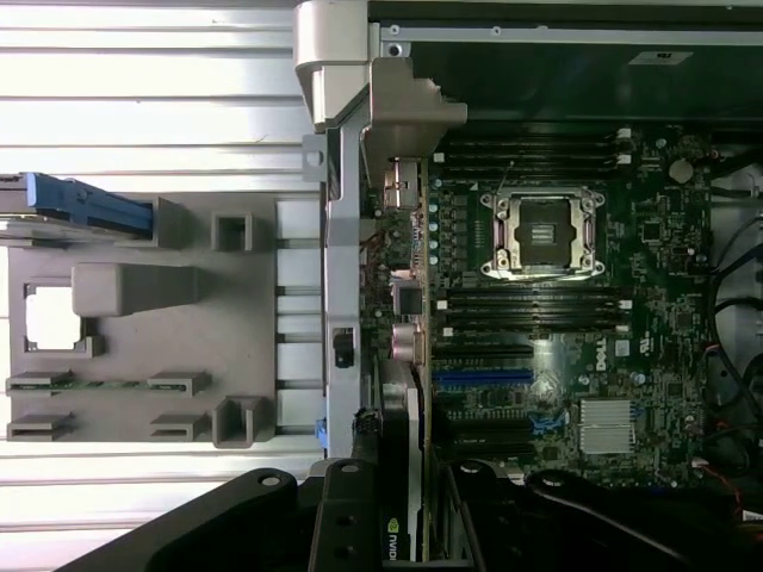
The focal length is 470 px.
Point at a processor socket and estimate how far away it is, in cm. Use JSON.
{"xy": [544, 225], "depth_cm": 37.8}
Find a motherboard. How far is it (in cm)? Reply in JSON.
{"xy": [544, 274], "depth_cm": 38.0}
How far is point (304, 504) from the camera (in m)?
0.099
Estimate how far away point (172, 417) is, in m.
0.379
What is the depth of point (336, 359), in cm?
22.9
